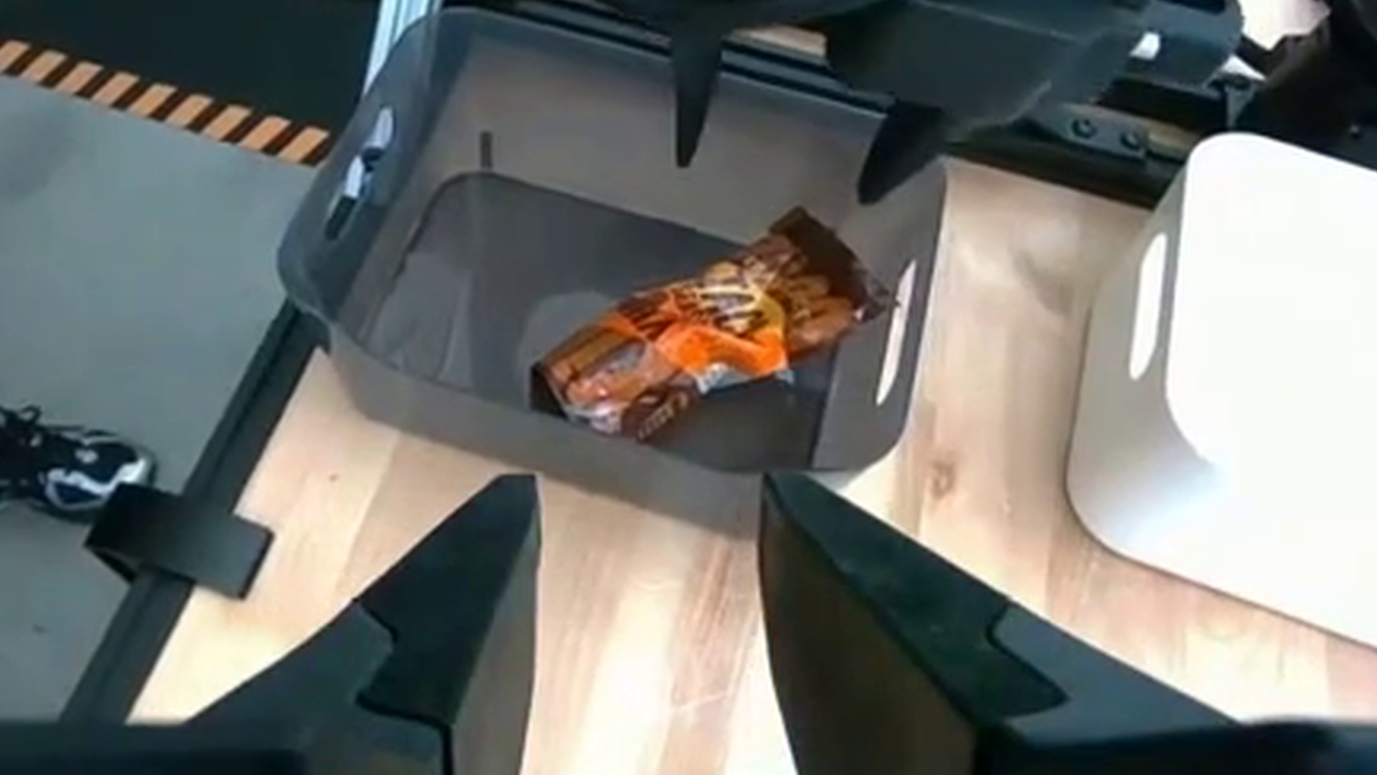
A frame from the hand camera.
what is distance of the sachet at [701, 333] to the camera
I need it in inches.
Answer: ~13.6 in.
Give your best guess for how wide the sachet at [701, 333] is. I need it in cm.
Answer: ~4.1 cm.
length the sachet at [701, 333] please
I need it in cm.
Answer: ~11.4 cm.
